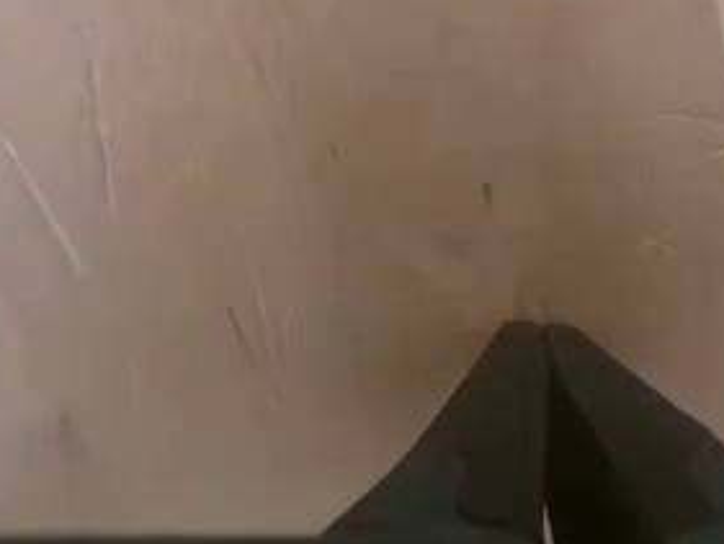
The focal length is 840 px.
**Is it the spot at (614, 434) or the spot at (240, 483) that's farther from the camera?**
spot at (240, 483)

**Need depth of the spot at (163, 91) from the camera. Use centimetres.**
9.2

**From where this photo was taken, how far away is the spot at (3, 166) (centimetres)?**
9.6

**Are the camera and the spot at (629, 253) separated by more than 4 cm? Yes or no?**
Yes

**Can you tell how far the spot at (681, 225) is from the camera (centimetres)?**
9.2

